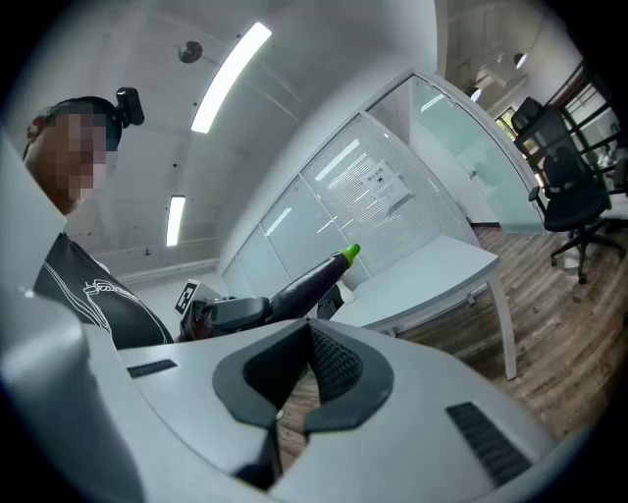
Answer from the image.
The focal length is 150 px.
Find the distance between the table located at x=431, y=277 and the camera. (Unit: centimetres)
around 64 centimetres
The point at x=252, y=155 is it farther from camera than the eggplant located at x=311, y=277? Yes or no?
yes
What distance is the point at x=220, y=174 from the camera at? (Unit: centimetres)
around 252 centimetres
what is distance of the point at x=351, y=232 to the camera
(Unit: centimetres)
around 171 centimetres
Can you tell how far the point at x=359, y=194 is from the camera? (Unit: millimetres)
around 1593 millimetres
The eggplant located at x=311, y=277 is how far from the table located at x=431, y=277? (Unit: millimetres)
around 777 millimetres
